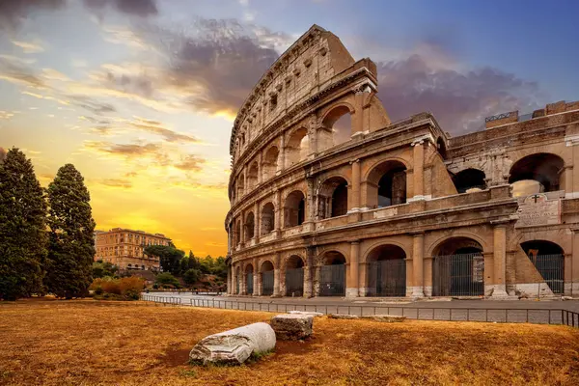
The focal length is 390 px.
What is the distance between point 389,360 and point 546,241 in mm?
16781

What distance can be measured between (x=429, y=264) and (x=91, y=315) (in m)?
14.8

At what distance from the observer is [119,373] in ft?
20.2

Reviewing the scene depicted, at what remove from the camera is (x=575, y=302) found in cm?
1462

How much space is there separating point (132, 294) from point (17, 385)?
75.0ft

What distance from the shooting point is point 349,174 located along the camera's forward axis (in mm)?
22750

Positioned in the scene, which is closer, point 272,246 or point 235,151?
point 272,246

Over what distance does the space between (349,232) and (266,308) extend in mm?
6256

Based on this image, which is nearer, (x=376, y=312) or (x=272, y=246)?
(x=376, y=312)

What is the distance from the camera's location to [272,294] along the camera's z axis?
26.7 metres

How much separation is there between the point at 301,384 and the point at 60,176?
2559 cm

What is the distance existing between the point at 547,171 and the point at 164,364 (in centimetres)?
2344

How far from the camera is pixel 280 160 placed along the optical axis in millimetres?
27703

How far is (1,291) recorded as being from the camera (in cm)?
2084

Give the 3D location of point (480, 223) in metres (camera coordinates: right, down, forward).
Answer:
(8.58, 1.37, 17.39)

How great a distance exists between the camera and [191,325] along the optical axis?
11.5 meters

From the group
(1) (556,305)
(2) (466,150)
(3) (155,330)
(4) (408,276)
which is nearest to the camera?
(3) (155,330)

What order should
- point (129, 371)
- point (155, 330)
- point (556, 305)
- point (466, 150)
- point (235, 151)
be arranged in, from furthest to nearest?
point (235, 151)
point (466, 150)
point (556, 305)
point (155, 330)
point (129, 371)

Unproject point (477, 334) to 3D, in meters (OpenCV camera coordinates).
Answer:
(4.33, 3.26, 8.91)

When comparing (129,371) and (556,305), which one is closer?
(129,371)

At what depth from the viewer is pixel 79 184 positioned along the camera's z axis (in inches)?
1042

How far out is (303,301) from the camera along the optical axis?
20.5 m

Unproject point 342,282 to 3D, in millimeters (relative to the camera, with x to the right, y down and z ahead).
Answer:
(3017, 5121, 22172)
